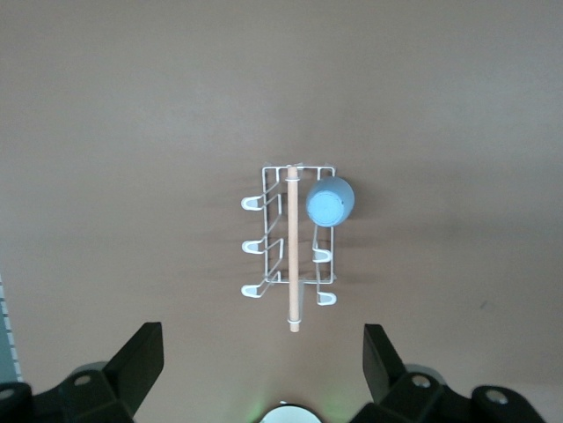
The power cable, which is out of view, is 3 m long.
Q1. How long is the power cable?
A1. The power cable is 3 m long.

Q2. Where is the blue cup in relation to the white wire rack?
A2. The blue cup is on the upper right part of the white wire rack.

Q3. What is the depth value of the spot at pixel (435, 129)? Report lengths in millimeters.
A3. 605 millimeters.

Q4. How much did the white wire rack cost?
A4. I can't tell what the rack cost from the photo.

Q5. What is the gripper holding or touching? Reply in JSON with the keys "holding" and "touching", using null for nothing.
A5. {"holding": null, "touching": null}

